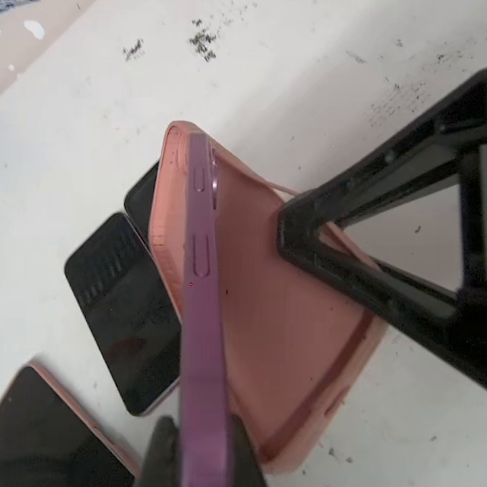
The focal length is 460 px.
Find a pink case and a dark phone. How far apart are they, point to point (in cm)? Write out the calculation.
Pink case: pixel (304, 337), depth ≈ 14.8 cm
Dark phone: pixel (111, 269), depth ≈ 37.5 cm
Difference in the image plane ≈ 10.7 cm
Depth difference = 37.5 - 14.8 = 22.7 cm
Total distance = √(difference in the image plane² + depth difference²) = √(10.7² + 22.7²) = 25.1 cm
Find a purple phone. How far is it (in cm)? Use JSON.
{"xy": [205, 396], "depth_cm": 8.0}
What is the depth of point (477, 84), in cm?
9.9
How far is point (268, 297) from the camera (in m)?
0.16
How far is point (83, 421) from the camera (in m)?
0.32
